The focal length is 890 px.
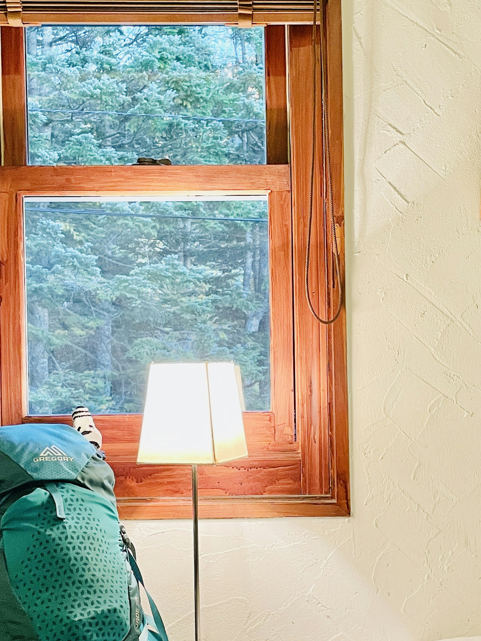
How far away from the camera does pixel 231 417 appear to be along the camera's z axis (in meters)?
1.53

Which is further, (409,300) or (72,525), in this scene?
(409,300)

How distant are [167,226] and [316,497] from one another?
24.5 inches

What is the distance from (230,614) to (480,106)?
43.2 inches

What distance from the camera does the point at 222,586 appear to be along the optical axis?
170cm

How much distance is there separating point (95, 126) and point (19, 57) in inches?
8.1

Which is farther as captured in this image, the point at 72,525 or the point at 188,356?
the point at 188,356

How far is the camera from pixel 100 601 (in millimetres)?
1321

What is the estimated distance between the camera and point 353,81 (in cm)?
176

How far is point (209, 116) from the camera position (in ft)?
6.10

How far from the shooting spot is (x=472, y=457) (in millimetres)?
1696

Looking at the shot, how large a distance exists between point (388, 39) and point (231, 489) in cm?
93

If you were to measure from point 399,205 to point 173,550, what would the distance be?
80 cm

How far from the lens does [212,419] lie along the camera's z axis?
4.89 feet

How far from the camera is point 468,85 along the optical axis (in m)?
1.74

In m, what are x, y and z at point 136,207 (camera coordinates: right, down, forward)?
(-0.21, -0.23, 1.84)

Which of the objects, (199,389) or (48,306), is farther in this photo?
(48,306)

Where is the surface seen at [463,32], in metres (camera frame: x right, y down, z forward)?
(0.43, -0.55, 1.74)

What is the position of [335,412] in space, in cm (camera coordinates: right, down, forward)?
(18, 18, 171)

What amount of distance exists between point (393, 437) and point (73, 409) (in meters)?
0.64

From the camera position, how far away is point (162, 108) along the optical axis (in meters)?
1.86
